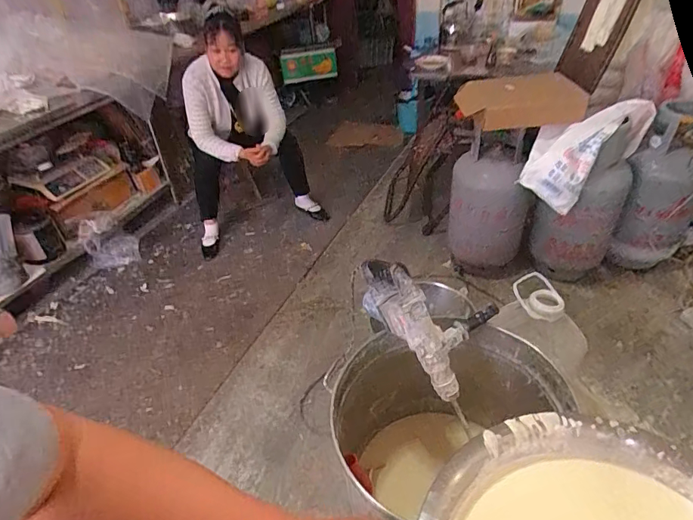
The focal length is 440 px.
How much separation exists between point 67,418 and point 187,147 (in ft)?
7.899

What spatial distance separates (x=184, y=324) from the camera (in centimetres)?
193.9

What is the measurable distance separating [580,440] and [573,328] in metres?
0.660

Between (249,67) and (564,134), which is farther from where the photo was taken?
(249,67)

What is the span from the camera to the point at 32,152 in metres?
2.029

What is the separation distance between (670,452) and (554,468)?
0.153 meters

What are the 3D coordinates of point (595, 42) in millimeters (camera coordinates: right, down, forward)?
(1021, -892, 1815)

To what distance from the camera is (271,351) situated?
5.876 ft

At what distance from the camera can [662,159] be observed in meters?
1.763

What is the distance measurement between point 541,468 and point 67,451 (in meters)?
0.632

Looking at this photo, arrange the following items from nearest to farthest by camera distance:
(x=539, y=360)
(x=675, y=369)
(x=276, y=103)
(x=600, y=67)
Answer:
(x=539, y=360), (x=675, y=369), (x=600, y=67), (x=276, y=103)

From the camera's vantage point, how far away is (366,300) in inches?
45.84

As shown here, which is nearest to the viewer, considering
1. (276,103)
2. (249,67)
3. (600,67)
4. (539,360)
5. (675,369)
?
(539,360)

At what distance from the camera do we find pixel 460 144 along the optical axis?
2.142m

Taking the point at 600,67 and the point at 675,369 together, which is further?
the point at 600,67

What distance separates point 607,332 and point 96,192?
2.457 metres

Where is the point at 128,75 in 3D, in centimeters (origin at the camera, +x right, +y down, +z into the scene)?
(-98.9, -83.4, 200.0)

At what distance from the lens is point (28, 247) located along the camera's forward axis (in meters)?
1.989

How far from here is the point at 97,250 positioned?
2.264m

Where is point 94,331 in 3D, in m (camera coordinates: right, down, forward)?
(-1.098, 0.312, 1.926)

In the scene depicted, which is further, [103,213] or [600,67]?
[103,213]

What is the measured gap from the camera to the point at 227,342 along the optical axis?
1.860 metres

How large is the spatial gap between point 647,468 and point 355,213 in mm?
2241
